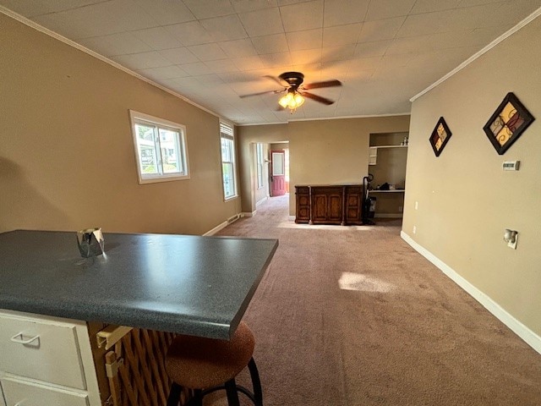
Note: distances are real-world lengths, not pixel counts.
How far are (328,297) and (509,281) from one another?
1480 millimetres

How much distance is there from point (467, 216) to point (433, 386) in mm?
1811

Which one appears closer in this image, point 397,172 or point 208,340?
point 208,340

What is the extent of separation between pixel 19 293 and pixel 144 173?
243 centimetres

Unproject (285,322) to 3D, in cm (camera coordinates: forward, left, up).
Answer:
(197, -13, -103)

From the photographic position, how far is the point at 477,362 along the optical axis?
5.07 ft

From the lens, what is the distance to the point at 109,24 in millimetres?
1741

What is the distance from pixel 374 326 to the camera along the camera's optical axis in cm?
190

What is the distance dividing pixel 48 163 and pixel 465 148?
12.8 feet

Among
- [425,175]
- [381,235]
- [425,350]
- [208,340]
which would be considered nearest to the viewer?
[208,340]

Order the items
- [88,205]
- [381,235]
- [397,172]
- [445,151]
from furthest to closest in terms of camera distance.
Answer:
[397,172], [381,235], [445,151], [88,205]

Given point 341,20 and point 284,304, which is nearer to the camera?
point 341,20

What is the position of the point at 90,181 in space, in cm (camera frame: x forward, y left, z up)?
(214, 168, 20)

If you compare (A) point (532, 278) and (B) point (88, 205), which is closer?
(A) point (532, 278)

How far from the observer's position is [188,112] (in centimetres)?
382

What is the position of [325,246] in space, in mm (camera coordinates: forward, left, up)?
(3820, -920, -723)

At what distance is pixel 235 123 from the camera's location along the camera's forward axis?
5.81m

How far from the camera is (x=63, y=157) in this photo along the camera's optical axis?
1.92 metres

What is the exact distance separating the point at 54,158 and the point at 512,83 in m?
3.76

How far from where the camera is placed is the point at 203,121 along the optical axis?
431cm

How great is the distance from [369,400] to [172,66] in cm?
328

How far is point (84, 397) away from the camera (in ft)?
2.54

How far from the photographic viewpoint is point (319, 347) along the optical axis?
5.56 feet
